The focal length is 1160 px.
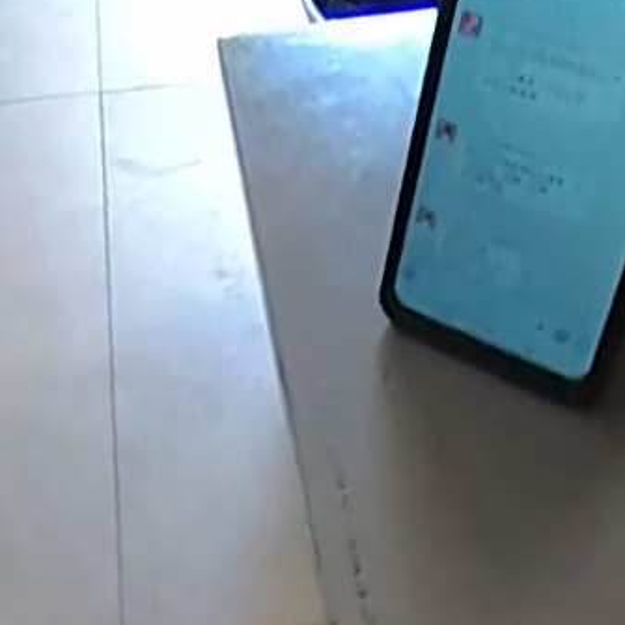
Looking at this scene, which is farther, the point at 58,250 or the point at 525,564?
the point at 58,250

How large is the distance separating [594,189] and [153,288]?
96.4 cm

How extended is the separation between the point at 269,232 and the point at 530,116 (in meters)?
0.13

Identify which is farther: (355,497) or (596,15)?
(355,497)

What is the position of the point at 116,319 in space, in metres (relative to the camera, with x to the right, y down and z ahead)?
(-0.213, 0.008, 1.249)

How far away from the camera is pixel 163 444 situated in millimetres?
1089

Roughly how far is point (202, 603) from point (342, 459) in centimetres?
68.3

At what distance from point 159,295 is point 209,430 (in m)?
0.23

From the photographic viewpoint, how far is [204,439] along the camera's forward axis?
1.08 metres

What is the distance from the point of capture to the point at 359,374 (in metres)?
0.39

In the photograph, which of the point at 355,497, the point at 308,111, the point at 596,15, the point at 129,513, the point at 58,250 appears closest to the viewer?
the point at 596,15

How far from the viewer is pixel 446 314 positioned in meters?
0.38

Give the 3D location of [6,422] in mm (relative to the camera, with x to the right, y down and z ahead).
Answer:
(-294, 106, 1099)

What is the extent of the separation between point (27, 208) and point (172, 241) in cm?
18.7

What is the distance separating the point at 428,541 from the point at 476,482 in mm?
26

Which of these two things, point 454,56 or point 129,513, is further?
point 129,513

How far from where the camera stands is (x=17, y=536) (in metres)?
0.99

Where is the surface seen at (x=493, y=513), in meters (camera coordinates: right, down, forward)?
(0.053, 0.060, 0.347)

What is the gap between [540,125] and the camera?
13.53 inches

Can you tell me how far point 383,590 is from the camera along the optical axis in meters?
0.33

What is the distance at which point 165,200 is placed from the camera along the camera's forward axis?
1.37m

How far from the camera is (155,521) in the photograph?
1.05 meters

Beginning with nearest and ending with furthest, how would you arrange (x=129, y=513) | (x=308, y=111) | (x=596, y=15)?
(x=596, y=15), (x=308, y=111), (x=129, y=513)
